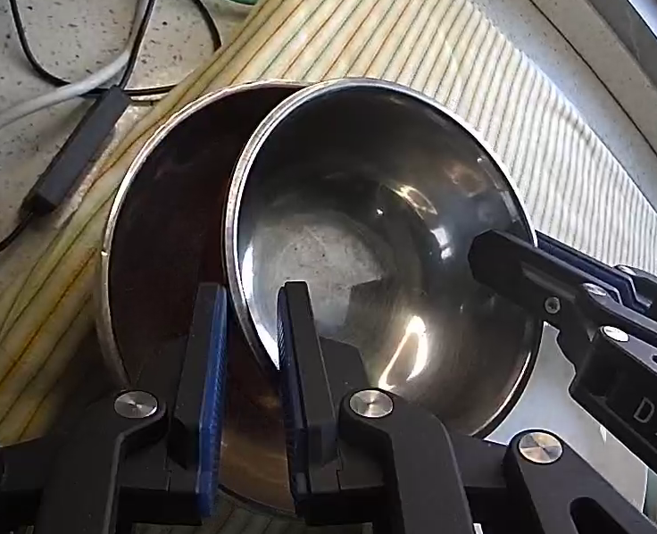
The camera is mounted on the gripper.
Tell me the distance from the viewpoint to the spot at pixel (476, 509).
7.8 cm
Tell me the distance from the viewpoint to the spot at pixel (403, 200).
19.1 cm
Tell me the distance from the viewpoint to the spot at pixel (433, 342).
18.9 cm
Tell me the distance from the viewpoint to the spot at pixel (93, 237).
19.8 cm
